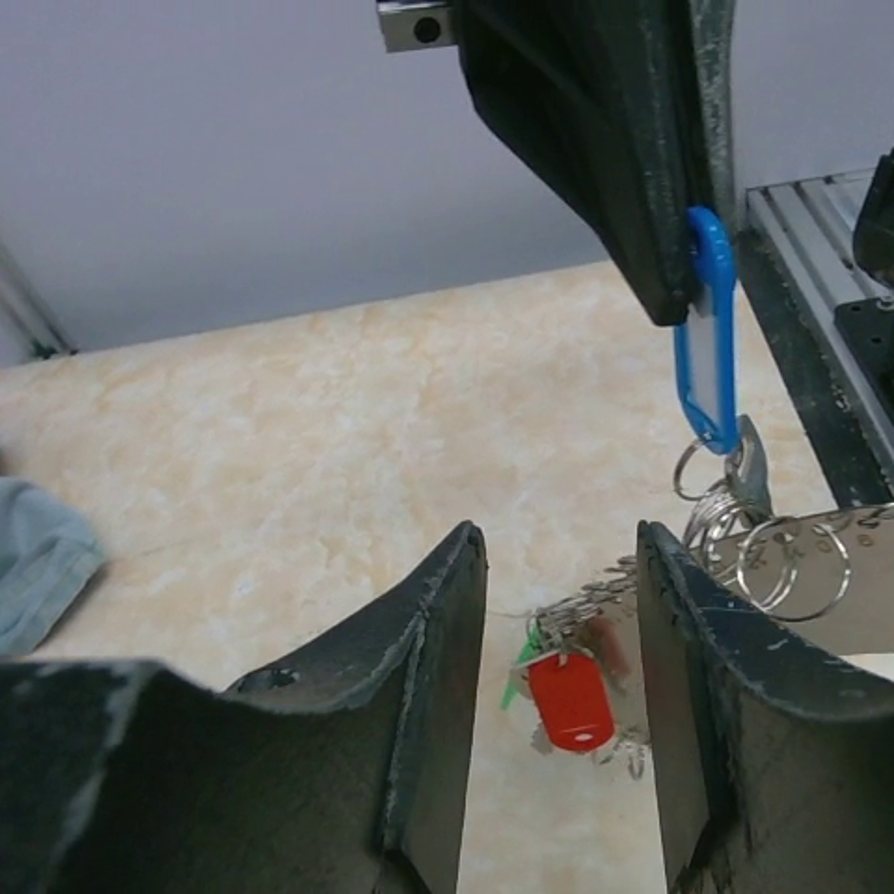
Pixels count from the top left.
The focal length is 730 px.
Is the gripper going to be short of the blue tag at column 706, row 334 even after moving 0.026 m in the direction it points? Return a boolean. False
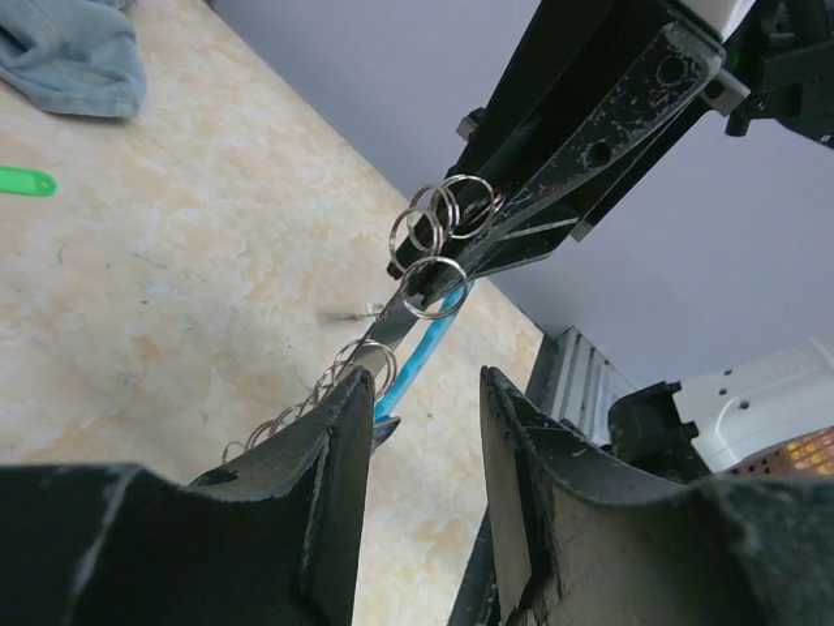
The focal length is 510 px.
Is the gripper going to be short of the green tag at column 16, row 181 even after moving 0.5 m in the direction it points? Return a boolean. False
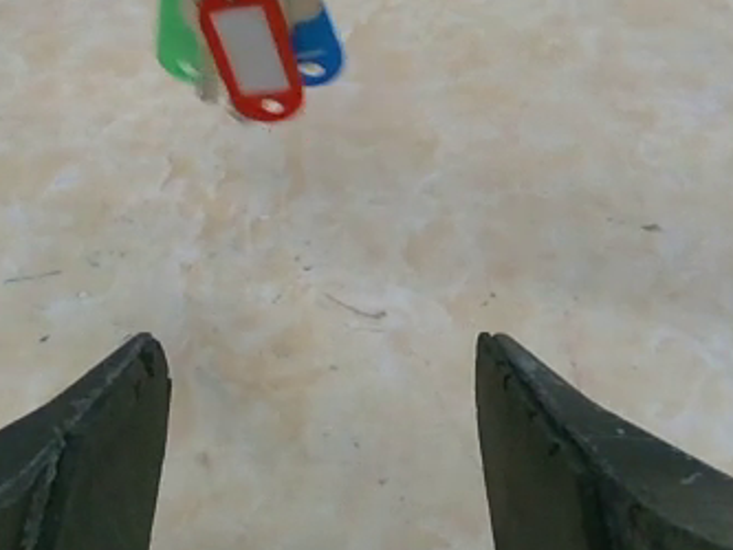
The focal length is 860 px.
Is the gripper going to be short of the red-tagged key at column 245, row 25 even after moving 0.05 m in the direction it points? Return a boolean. True
